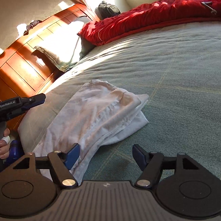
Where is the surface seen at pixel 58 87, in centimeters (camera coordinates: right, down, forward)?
(-30.1, -13.5, 68.5)

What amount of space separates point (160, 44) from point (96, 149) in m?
0.41

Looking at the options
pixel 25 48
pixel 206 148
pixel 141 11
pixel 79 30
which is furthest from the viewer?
pixel 79 30

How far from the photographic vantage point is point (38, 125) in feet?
1.58

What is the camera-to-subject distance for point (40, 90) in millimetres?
926

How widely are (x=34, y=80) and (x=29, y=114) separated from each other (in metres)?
0.33

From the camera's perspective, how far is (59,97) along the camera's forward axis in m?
0.53

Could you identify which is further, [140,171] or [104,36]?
[104,36]

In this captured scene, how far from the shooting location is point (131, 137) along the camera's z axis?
20.0 cm

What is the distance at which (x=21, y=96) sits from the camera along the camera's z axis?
0.82m

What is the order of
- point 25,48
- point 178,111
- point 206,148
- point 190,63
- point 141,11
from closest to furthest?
point 206,148 < point 178,111 < point 190,63 < point 141,11 < point 25,48

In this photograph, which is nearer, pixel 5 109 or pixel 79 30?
pixel 5 109

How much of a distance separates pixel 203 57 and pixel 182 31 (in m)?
0.26

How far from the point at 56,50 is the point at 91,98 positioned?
0.82 m

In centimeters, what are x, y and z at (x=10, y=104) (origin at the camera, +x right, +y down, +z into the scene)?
(-18.9, -1.3, 18.5)

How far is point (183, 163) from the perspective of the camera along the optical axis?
76 millimetres

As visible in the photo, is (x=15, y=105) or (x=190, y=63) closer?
(x=15, y=105)

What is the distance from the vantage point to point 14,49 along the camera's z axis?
0.75 m

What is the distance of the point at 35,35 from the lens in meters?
0.85

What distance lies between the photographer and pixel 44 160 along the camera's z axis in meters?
0.09

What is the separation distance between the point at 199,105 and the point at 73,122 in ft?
0.83

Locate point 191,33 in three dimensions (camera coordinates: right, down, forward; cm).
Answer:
(30.1, -28.9, 33.3)

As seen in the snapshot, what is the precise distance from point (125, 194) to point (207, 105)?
18.7 cm
